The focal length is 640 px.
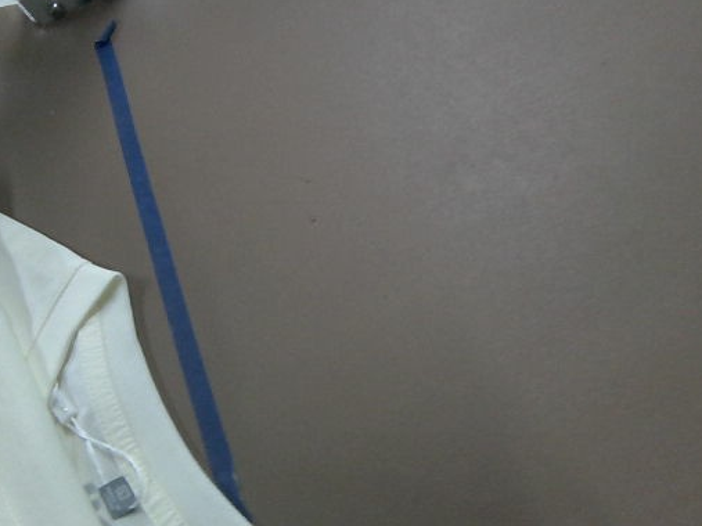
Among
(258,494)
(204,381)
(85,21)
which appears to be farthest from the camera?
(85,21)

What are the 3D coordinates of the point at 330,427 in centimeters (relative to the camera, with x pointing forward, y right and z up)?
(26.1, -0.9, -6.7)

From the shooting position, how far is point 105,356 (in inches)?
11.40

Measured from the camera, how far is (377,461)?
252 millimetres

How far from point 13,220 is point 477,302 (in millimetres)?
239

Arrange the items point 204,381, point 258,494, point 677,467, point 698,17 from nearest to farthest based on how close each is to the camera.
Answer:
point 677,467 → point 258,494 → point 204,381 → point 698,17

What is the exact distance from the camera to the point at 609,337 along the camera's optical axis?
0.255 m

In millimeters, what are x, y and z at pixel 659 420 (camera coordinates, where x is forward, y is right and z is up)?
(241, 114, -58)

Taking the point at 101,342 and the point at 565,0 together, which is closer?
the point at 101,342

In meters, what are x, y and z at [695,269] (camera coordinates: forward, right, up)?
(0.258, 0.136, -0.002)

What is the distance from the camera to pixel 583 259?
0.267m

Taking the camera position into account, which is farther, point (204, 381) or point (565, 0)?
point (565, 0)

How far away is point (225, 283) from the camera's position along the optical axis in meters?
0.293

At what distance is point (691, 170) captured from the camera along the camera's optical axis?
0.273 m

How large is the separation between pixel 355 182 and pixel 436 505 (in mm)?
144

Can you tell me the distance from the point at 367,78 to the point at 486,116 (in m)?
0.063

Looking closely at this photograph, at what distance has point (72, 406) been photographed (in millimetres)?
284

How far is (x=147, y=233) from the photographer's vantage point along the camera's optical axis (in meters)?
0.310

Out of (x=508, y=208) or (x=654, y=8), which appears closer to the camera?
(x=508, y=208)

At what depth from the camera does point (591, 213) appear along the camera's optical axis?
27.4 centimetres

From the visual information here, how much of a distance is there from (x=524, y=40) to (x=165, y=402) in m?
0.237

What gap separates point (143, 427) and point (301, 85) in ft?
0.595

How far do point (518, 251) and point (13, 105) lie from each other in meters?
0.288
